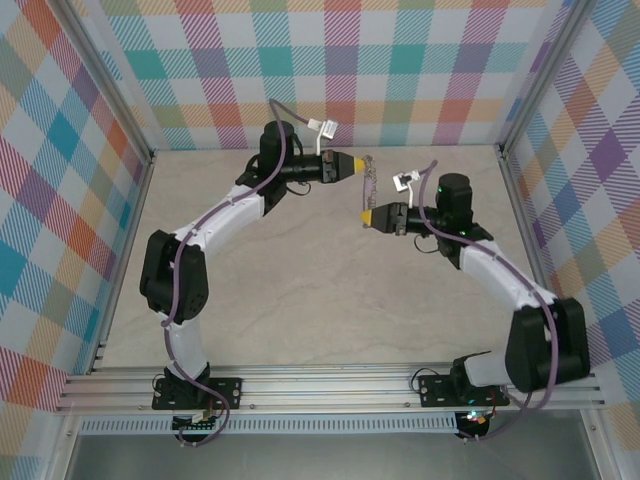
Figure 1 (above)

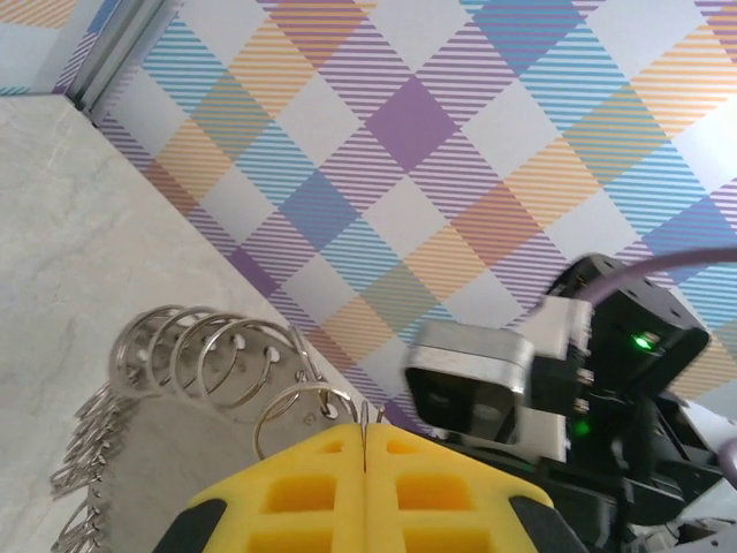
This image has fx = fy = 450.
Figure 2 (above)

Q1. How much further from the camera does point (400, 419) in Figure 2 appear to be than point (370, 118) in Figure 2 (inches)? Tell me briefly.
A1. Around 7.1 inches deeper.

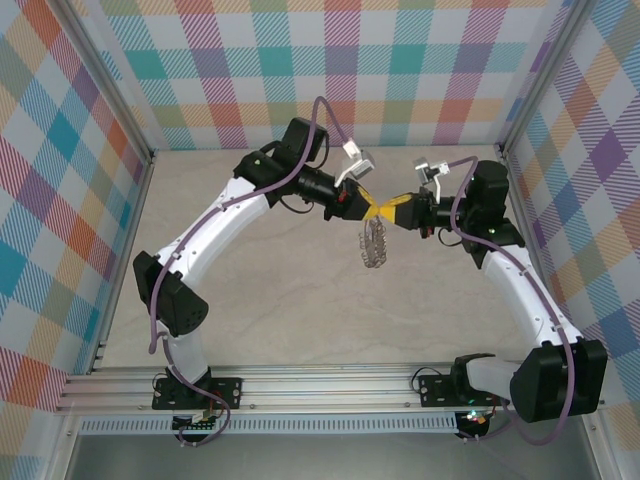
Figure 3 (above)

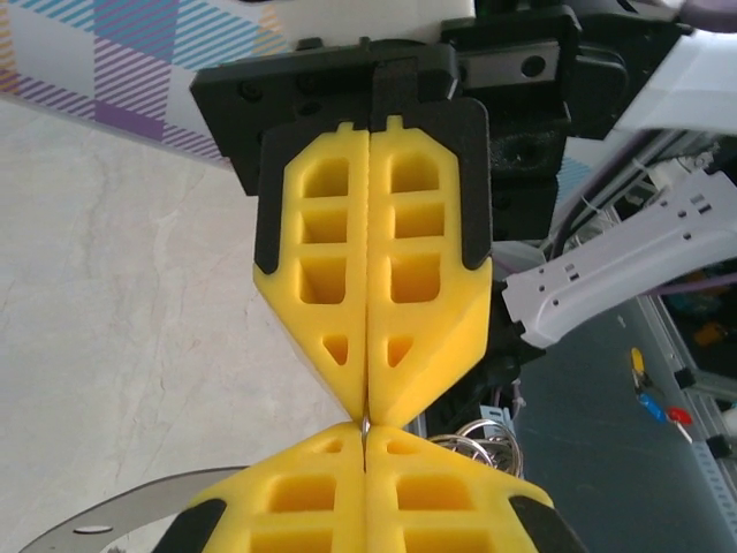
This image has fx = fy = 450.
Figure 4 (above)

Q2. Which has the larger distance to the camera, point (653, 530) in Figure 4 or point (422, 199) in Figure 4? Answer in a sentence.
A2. Point (653, 530) in Figure 4 is further away.

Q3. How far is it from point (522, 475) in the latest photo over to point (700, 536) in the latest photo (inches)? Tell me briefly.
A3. Around 10.9 inches, point to point.

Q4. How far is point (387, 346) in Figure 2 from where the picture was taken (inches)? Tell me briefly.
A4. Around 28.3 inches.

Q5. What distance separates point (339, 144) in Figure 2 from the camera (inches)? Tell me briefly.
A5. Around 24.0 inches.

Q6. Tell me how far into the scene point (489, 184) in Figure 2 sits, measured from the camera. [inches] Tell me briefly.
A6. About 23.5 inches from the camera.

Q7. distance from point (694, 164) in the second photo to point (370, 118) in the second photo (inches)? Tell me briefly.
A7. Straight line: 15.8 inches.

